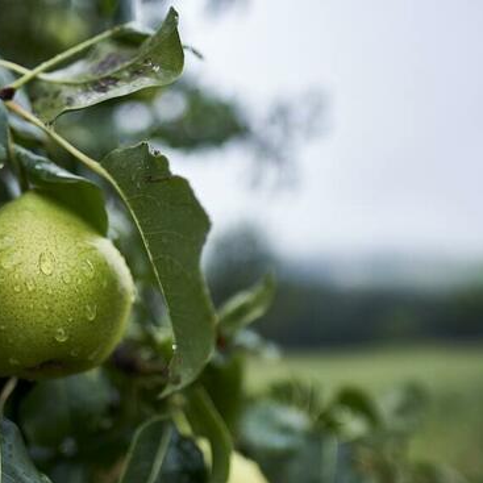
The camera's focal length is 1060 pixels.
What distance is the green leaf seen at 171,252 from the camera at? I need it in inches. Answer: 13.1 inches
i need the depth for the green pear seen at 36,292
I need it in inches. Answer: 12.8 inches
i need the depth for the surface at 119,162
I need it in inches. Answer: 13.0 inches
How far is the surface at 55,340 from where the picture was taken? I need it in inches. Answer: 13.0 inches
